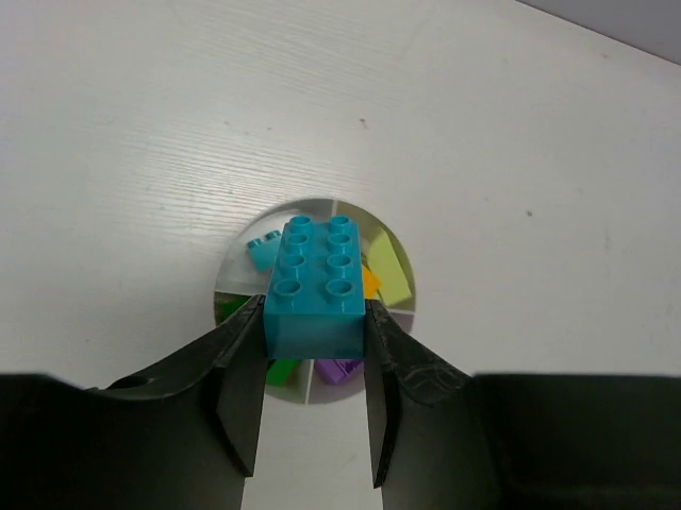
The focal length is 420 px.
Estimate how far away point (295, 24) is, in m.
0.377
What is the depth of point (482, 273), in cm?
43.5
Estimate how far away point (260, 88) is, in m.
0.371
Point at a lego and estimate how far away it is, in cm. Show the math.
Location: (315, 292)
Edge pixels: (269, 287), (363, 287)
Size in pixels = 363 - 269 = 94 px
True size ~ 3.1 cm
Depth = focal length * true size / size in pixels = 420 * 3.1 / 94 = 13.9 cm
